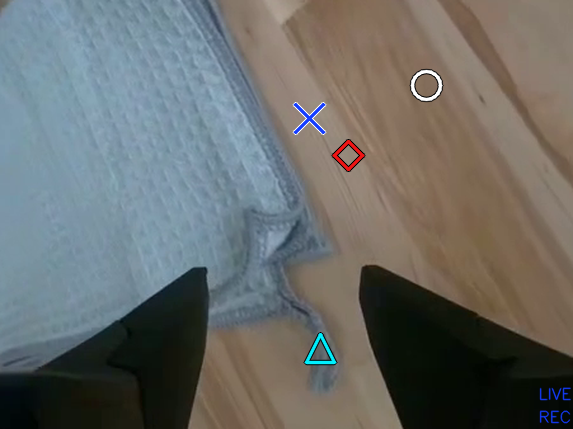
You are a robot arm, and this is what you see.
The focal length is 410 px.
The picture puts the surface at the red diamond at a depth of 13.3 centimeters.
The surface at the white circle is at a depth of 12.3 centimeters.
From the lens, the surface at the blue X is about 13.8 centimeters away.
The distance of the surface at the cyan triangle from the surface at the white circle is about 8.9 centimeters.
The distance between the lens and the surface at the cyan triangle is 14.1 centimeters.
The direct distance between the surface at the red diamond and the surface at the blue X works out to 1.8 centimeters.
